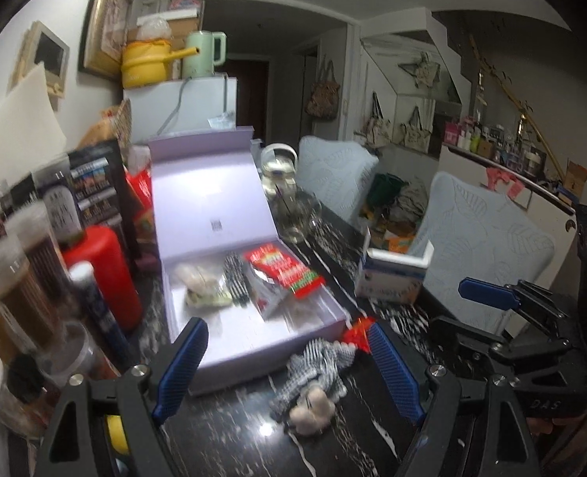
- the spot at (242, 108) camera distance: 344.5 centimeters.
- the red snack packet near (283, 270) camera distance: 36.3 centimeters.
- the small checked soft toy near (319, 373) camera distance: 22.2 centimeters.
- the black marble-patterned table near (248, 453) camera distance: 17.7 centimeters.
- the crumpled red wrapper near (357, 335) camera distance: 30.6 centimeters.
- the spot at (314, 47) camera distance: 223.0 centimeters.
